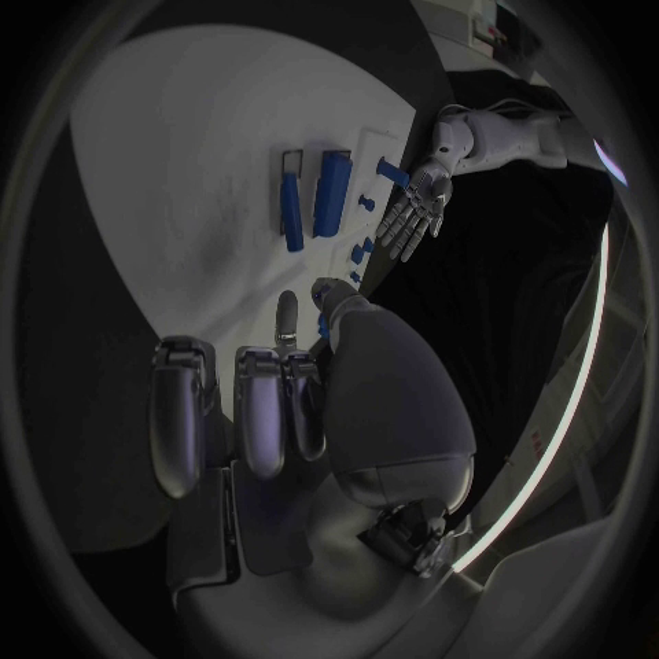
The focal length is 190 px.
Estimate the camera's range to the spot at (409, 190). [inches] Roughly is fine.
It's roughly 12 inches from the lens.
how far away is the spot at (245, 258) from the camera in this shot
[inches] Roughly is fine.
About 5 inches from the camera.
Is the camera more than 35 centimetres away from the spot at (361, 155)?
Nope
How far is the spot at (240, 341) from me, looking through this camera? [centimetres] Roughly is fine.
Close to 18 centimetres.
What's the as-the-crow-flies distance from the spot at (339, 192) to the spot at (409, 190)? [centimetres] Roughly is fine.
It's about 25 centimetres.
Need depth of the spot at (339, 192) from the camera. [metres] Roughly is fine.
Estimated at 0.14 metres.
